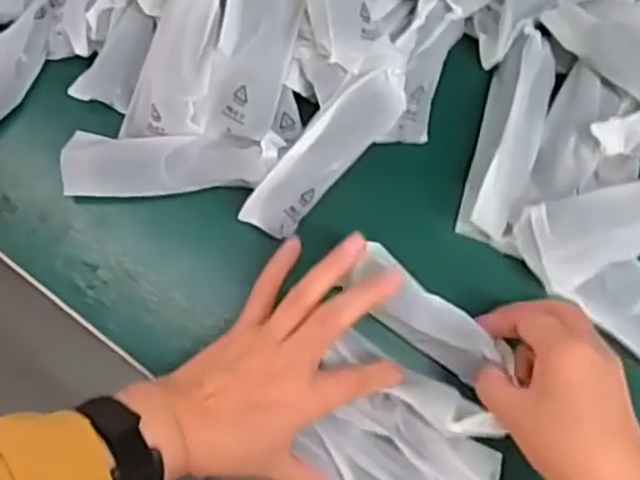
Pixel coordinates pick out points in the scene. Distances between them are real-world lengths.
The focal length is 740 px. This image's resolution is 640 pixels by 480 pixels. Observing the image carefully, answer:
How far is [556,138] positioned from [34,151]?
36.2 centimetres

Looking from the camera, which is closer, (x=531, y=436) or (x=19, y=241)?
(x=531, y=436)

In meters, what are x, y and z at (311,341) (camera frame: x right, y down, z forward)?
(-0.007, 0.058, 0.441)

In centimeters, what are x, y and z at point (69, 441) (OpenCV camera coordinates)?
(-13.0, 10.4, 37.5)

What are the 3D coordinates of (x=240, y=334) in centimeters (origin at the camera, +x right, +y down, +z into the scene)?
(-5.1, 5.8, 45.9)

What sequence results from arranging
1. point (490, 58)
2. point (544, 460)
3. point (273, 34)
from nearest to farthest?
point (544, 460) → point (273, 34) → point (490, 58)

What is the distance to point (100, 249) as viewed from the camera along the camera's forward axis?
1.647ft

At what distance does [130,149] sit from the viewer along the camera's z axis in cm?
48.3

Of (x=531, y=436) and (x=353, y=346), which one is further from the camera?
(x=353, y=346)

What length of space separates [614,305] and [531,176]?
97 millimetres

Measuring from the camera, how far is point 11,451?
13.90 inches

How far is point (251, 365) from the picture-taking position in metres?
0.430

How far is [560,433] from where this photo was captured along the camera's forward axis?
41.9cm

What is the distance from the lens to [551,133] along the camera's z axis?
52.4cm

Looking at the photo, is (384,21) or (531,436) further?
(384,21)

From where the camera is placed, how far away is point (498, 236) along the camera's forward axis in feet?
1.693

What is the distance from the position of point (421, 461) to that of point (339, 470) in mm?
50

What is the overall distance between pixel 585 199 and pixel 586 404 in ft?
0.498

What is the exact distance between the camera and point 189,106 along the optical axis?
19.09 inches

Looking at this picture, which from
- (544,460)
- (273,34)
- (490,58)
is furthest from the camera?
(490,58)

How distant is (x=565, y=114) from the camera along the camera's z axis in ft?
1.711

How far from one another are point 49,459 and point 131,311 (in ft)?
0.490

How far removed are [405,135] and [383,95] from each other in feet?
0.127
